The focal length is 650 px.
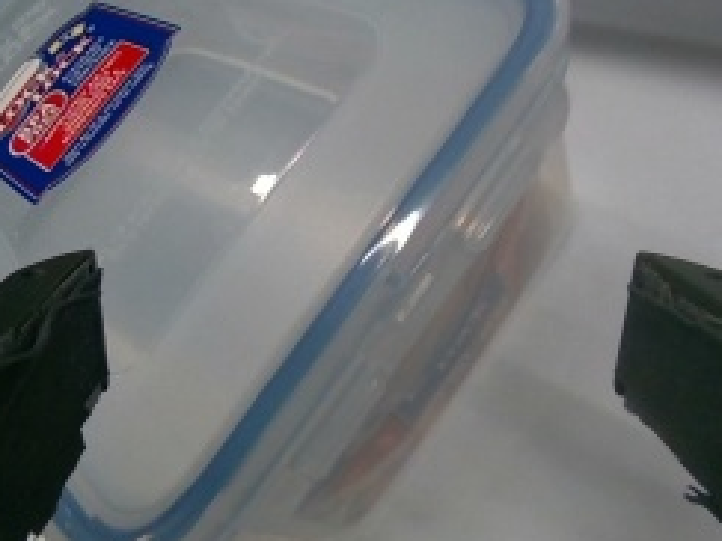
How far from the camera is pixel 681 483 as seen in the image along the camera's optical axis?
5.12 inches

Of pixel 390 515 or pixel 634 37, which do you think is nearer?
pixel 390 515

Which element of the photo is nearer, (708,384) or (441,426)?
(708,384)

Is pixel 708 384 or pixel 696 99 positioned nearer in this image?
pixel 708 384

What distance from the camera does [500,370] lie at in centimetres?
15.2

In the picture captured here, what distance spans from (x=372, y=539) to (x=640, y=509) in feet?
0.18

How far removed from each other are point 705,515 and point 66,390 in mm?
115

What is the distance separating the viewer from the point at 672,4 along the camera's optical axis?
0.17 m

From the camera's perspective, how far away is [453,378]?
15.6cm

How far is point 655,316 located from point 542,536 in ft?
0.21

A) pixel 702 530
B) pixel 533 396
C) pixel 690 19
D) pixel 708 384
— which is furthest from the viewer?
pixel 690 19

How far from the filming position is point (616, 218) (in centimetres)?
15.6

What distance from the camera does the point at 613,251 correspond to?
15.3cm

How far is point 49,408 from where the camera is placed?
0.243ft

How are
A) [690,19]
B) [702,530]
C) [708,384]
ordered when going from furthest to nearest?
[690,19], [702,530], [708,384]

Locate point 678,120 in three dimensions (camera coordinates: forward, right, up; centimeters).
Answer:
(16.0, 7.6, 3.6)

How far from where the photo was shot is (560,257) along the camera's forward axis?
0.16 metres

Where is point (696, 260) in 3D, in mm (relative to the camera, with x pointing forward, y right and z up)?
(145, 72, 2)

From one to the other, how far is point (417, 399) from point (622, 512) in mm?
48

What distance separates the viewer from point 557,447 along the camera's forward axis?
14.1cm

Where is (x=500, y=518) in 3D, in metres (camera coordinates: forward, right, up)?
(0.139, 0.029, -0.052)

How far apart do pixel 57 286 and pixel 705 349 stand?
0.08m
